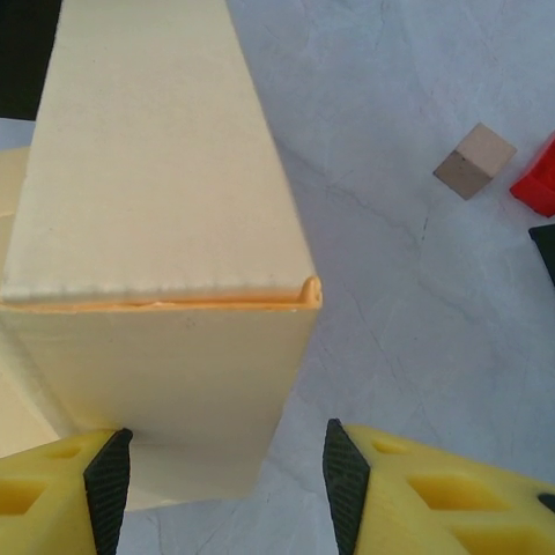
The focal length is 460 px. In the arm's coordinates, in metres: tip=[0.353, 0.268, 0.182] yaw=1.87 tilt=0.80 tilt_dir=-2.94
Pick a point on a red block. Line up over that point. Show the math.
Red block: at (549, 187)
Spot straight below the gripper: (222, 449)
Gap right in the image ≈ 0.226 m
Gap up in the image ≈ 0.152 m
Image right, in the arm's axes = (cos(yaw), sin(yaw)) = (cos(1.87), sin(1.87)) = (-0.295, 0.956)
Image up, in the arm's axes = (-sin(yaw), cos(yaw)) = (-0.956, -0.295)
Move = gap right × image right + gap up × image up = 0.226 × (-0.295, 0.956) + 0.152 × (-0.956, -0.295) = (-0.212, 0.171) m
Goal = tip + move = (0.353, 0.268) + (-0.212, 0.171) = (0.141, 0.439) m
Distance to move = √((-0.212)² + 0.171²) = 0.272 m
Lined up already (within 0.02 m)? 0.272 ≥ 0.02, so no
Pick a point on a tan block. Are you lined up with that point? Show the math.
Tan block: at (482, 153)
Spot straight below the gripper: (222, 449)
Gap right in the image ≈ 0.178 m
Gap up in the image ≈ 0.170 m
Image right, in the arm's axes = (cos(yaw), sin(yaw)) = (cos(1.87), sin(1.87)) = (-0.295, 0.956)
Image up, in the arm's axes = (-sin(yaw), cos(yaw)) = (-0.956, -0.295)
Move = gap right × image right + gap up × image up = 0.178 × (-0.295, 0.956) + 0.170 × (-0.956, -0.295) = (-0.215, 0.120) m
Goal = tip + move = (0.353, 0.268) + (-0.215, 0.120) = (0.138, 0.388) m
Distance to move = √((-0.215)² + 0.120²) = 0.246 m
Lined up (within 0.02 m)? 0.246 ≥ 0.02, so no
